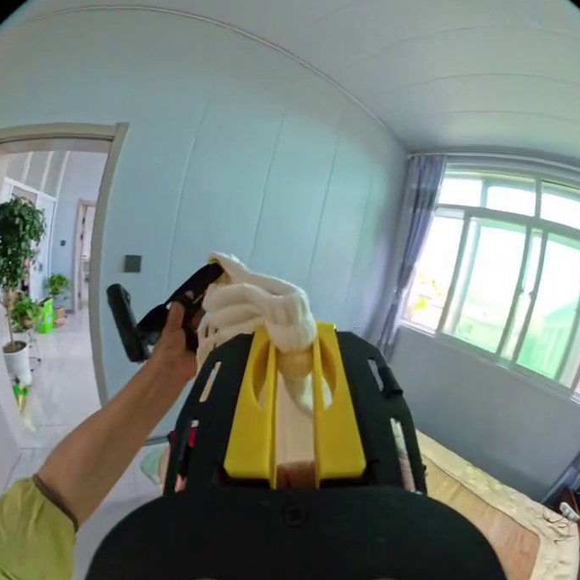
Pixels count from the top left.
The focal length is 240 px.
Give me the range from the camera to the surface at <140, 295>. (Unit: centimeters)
approximately 169.9 cm
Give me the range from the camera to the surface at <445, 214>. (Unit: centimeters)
approximately 272.3 cm
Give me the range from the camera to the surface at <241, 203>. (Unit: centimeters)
approximately 201.6 cm
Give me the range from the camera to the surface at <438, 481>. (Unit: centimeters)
approximately 112.9 cm
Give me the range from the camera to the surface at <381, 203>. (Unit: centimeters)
approximately 289.2 cm
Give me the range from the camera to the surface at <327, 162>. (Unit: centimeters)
approximately 239.2 cm
